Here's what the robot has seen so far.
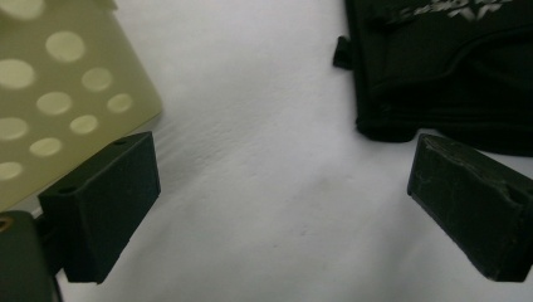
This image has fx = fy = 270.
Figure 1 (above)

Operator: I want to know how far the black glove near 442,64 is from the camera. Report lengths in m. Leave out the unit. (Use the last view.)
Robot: 0.102
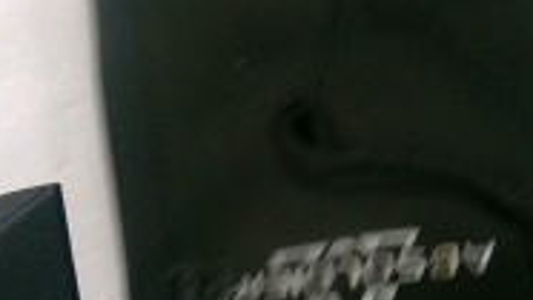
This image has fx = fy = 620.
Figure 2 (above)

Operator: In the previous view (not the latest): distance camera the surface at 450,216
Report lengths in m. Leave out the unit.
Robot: 0.072
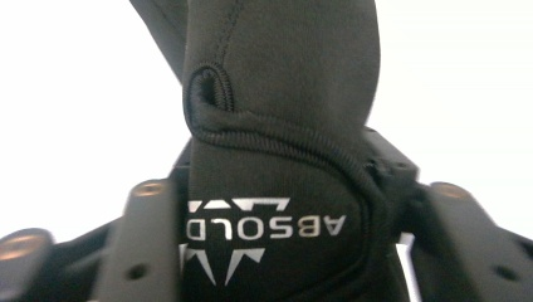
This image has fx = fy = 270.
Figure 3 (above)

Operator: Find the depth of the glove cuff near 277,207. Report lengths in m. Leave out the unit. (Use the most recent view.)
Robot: 0.069
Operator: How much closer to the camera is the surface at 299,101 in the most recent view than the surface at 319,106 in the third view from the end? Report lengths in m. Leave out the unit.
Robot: 0.056
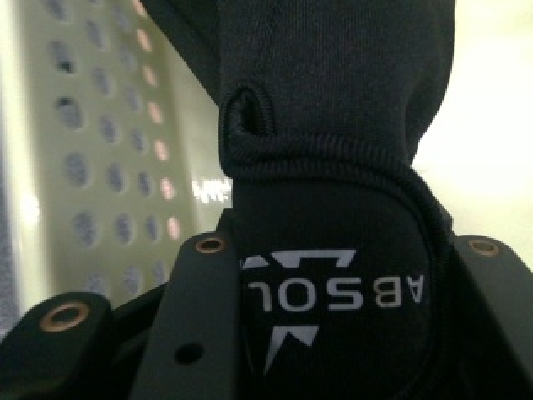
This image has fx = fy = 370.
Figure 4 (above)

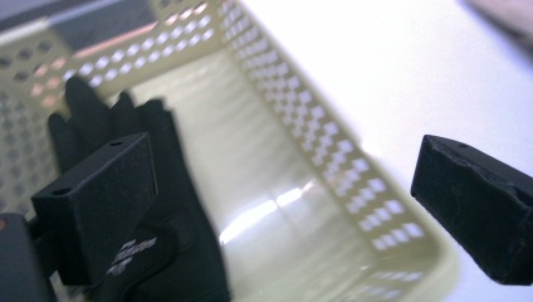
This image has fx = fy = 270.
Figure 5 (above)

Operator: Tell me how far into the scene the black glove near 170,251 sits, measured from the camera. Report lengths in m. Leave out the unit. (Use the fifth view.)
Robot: 0.189
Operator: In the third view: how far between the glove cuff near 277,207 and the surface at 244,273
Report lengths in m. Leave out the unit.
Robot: 0.019
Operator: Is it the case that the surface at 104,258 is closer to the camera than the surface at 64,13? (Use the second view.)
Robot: Yes.
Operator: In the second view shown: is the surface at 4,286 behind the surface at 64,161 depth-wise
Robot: No.
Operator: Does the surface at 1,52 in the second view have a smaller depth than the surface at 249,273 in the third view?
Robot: No.
